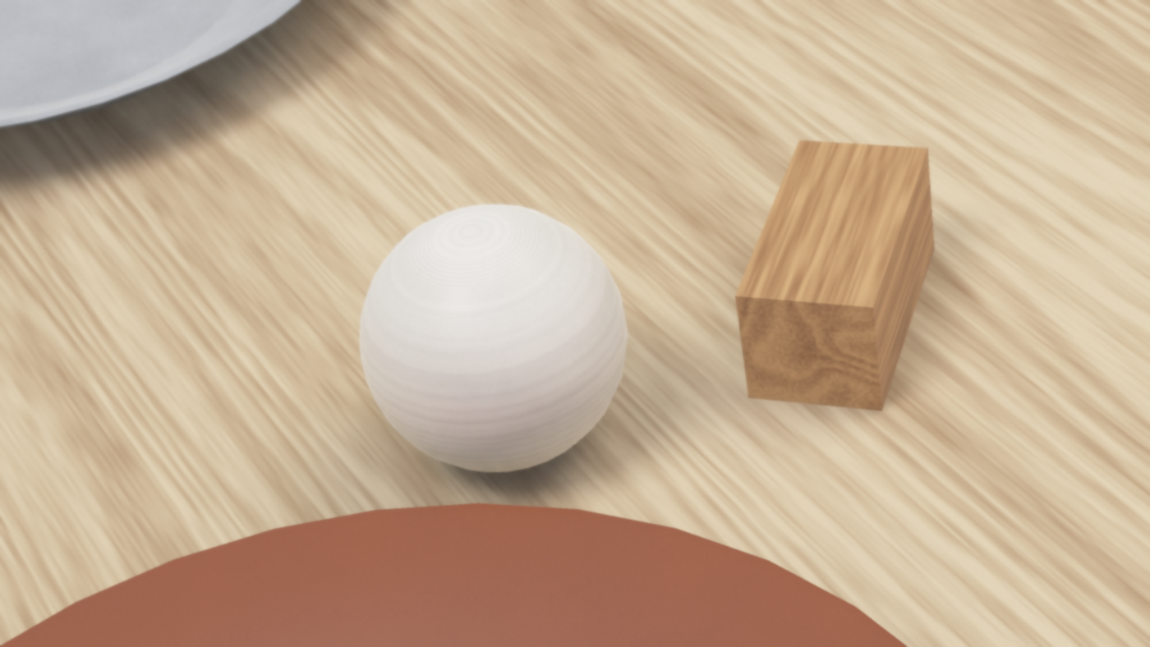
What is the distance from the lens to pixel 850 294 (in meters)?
0.49

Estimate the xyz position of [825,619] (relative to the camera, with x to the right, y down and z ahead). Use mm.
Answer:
(46, 54, 438)

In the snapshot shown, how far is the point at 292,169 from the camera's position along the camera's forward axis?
610 millimetres

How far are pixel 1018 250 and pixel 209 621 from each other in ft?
0.66

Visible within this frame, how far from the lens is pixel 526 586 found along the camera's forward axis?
0.46m

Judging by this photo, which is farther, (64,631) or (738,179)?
(738,179)

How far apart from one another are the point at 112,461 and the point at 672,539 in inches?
5.52

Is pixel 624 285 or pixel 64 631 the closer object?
pixel 64 631

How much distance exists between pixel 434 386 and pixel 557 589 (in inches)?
1.91

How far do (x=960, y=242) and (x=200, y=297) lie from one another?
18.0 cm

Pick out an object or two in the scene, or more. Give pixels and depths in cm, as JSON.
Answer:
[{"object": "ball", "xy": [493, 337], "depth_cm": 47.1}]

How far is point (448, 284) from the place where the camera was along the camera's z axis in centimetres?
47.4

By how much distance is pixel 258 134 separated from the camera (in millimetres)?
625

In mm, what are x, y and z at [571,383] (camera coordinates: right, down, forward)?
(-1, 12, 478)

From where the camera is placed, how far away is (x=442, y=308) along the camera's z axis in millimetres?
473

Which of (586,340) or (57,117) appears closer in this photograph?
(586,340)

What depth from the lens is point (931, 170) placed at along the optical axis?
570 millimetres

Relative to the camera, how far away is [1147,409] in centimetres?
49.4
